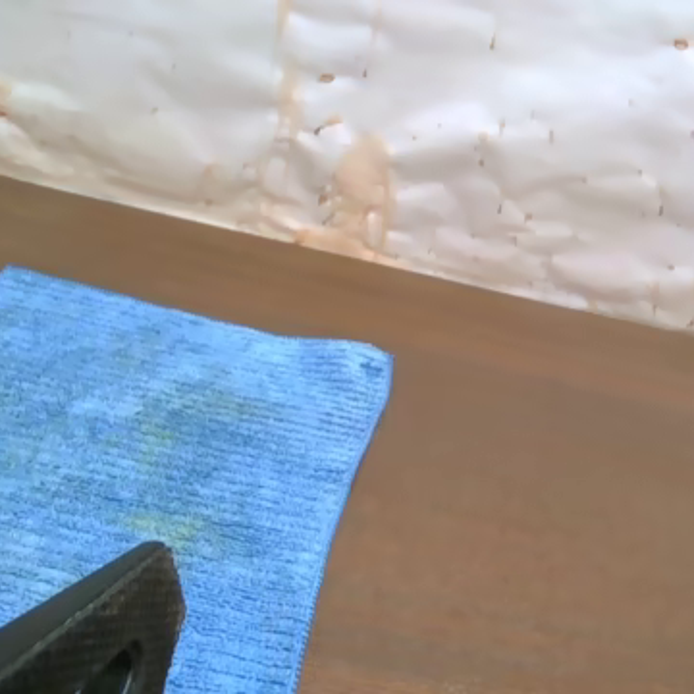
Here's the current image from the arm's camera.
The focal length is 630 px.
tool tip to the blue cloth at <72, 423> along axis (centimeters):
20.2
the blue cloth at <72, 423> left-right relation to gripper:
left
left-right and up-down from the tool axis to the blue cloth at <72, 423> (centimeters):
left by 20.9 / down by 11.4
